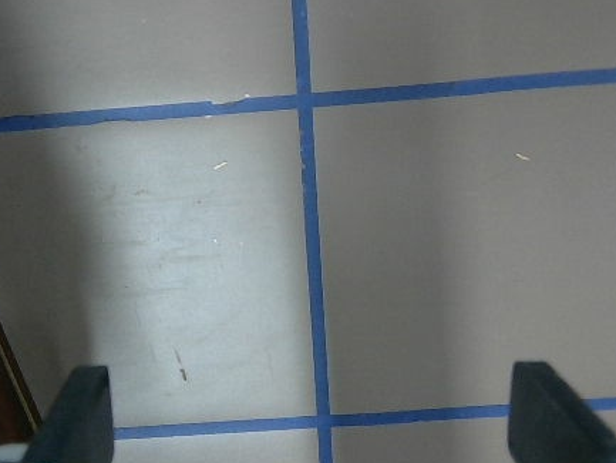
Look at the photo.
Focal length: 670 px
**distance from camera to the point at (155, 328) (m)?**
0.481 metres

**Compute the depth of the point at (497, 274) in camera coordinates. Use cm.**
48.1 centimetres

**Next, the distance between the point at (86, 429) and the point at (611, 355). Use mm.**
460 millimetres

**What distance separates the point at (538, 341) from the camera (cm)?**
49.3 centimetres

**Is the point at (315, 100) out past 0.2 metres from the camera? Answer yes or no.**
Yes

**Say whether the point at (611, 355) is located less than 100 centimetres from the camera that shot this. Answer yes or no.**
Yes

